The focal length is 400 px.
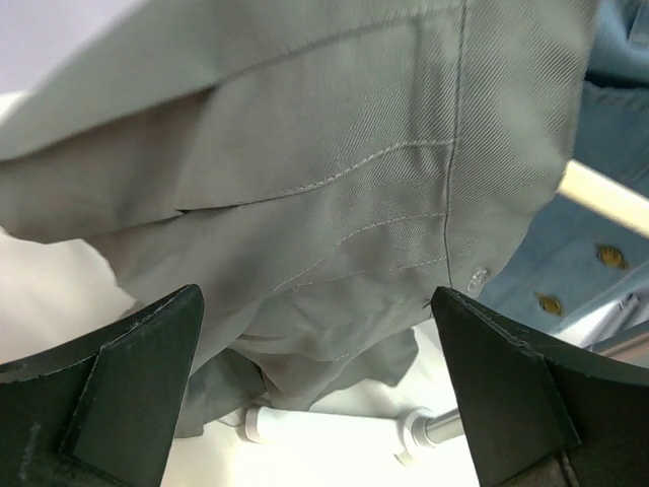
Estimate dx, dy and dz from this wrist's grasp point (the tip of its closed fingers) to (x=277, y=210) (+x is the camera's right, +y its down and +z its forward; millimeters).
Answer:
(-17, -33, 1)

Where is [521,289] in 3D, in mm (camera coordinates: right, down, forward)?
(183, 40, 368)

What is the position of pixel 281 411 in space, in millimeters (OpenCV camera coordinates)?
(-45, 167, 400)

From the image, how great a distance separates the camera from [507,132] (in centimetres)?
12.7

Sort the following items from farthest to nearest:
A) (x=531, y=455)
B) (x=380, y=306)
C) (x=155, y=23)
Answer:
(x=380, y=306)
(x=155, y=23)
(x=531, y=455)

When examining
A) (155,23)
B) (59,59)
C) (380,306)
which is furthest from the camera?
(59,59)

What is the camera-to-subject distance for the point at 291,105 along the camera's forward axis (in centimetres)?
13.3

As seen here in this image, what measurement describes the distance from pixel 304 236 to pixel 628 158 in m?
0.222

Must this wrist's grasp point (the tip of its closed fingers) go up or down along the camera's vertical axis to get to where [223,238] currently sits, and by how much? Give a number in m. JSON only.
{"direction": "up", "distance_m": 0.023}

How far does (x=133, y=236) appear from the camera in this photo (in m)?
0.197

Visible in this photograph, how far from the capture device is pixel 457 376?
13.1cm

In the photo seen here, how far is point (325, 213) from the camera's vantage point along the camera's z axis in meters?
0.151

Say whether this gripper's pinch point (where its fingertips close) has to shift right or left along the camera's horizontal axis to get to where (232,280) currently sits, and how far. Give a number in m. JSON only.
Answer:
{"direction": "left", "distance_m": 0.039}

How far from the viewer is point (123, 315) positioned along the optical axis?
41.1cm

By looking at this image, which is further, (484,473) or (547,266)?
(547,266)

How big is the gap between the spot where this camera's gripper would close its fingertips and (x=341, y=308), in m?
0.060

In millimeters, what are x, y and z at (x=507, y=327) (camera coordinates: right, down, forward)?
(49, 22, 106)

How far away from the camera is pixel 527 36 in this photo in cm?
11.6

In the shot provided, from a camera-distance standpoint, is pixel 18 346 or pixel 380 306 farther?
pixel 18 346

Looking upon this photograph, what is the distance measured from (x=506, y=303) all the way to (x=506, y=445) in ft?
1.048

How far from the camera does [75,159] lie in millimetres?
167

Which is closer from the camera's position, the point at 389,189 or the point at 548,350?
the point at 548,350

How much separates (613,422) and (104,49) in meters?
0.176

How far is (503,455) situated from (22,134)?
194 millimetres

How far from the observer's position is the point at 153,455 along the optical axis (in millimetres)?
109

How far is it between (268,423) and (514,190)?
1.102 ft

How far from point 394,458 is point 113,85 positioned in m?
0.401
